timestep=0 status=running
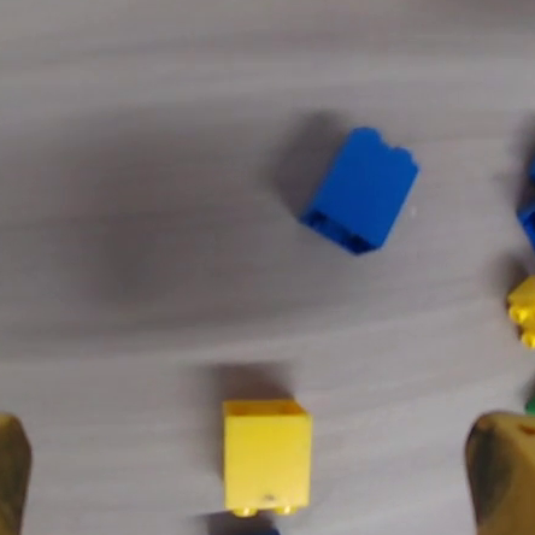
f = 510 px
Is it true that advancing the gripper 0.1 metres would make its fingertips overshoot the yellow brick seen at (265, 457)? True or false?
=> True
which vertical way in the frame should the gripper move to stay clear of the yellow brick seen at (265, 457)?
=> Up
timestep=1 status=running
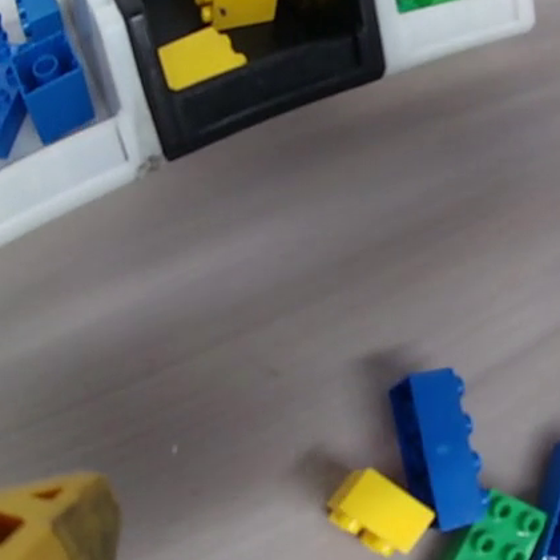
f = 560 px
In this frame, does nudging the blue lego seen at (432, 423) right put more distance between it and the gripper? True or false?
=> True
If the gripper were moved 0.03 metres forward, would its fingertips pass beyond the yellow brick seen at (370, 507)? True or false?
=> False
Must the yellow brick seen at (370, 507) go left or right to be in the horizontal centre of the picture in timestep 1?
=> Left
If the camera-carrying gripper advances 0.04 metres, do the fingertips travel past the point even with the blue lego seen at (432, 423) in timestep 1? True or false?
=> False
